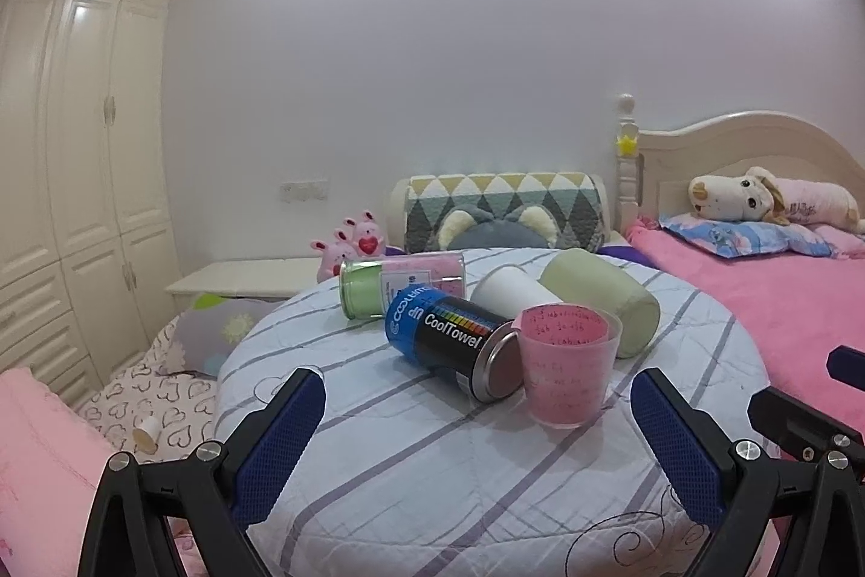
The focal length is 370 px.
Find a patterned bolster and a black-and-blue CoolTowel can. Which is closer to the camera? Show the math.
Patterned bolster: pixel (572, 197), depth ~ 119.7 cm
Black-and-blue CoolTowel can: pixel (451, 336), depth ~ 25.4 cm
Compare the depths: 25.4 < 119.7
Answer: black-and-blue CoolTowel can
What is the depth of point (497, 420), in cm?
23.6
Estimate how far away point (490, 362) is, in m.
0.237
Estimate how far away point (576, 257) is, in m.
0.342
